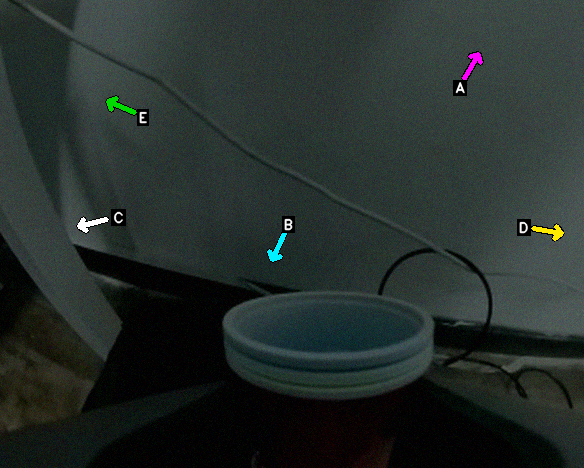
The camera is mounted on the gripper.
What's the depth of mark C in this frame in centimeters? Looks like 52.7cm.
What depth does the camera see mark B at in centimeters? It's about 45.9cm away.
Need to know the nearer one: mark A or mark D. Mark A sits closer.
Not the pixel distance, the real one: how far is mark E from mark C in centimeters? It's about 31.6cm.
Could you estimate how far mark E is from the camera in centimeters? Somewhere near 33.8cm.
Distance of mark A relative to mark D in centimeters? About 29.4cm.
